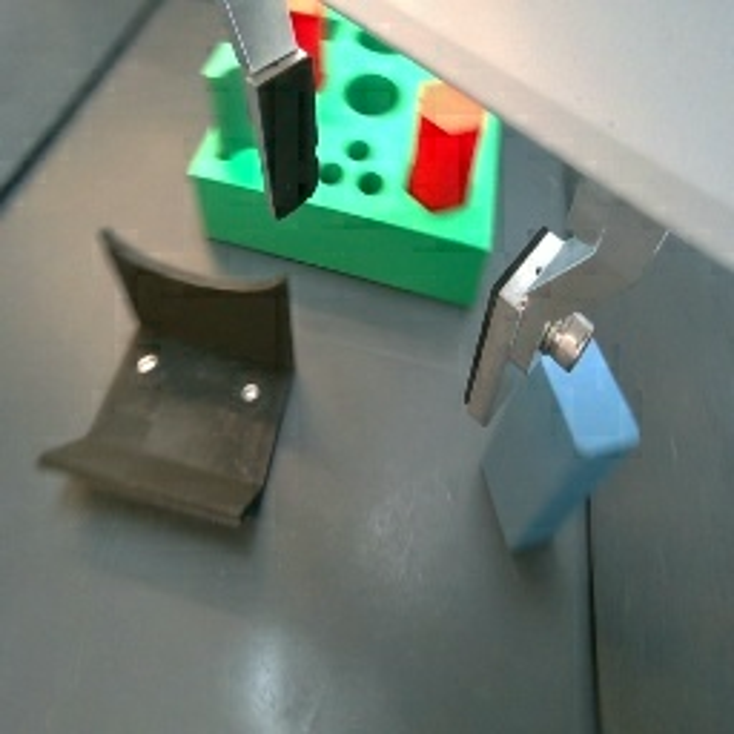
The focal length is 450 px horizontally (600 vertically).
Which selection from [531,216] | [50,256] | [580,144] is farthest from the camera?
[531,216]

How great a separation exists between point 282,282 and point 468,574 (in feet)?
0.571

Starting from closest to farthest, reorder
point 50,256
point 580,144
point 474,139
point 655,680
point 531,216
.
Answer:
1. point 580,144
2. point 655,680
3. point 474,139
4. point 50,256
5. point 531,216

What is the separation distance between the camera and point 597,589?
261 mm

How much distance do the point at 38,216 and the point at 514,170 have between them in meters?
0.435

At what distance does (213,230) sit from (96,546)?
0.200 metres

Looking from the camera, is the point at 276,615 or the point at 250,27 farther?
the point at 276,615

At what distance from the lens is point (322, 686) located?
0.792 ft

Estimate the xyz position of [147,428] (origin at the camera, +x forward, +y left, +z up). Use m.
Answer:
(0.294, 0.139, -0.031)

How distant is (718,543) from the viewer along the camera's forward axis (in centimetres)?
22.8

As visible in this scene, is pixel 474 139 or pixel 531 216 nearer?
pixel 474 139

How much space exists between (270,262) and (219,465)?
5.61 inches

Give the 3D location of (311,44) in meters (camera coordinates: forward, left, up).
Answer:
(0.367, 0.039, 0.200)

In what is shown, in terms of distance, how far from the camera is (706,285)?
0.945 feet

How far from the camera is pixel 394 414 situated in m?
0.316

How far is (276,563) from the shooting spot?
26.8cm

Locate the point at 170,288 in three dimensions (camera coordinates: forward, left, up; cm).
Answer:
(29.0, 12.2, 3.9)

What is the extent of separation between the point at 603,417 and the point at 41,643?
305 millimetres

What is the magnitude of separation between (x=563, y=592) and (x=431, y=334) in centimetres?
16.0

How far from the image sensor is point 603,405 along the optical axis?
207mm

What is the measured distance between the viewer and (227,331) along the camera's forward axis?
12.06 inches

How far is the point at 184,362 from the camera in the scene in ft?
1.040

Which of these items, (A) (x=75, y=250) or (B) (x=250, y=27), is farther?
(A) (x=75, y=250)
